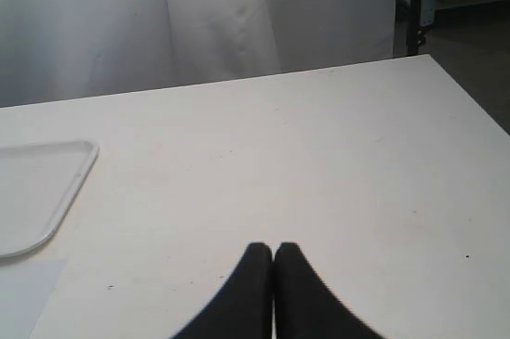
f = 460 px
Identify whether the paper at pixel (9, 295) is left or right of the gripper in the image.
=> Left
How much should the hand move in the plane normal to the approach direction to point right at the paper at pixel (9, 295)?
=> 7.9 in left, 5.6 in down
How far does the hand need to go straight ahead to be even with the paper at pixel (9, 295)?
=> Around 8.2 in
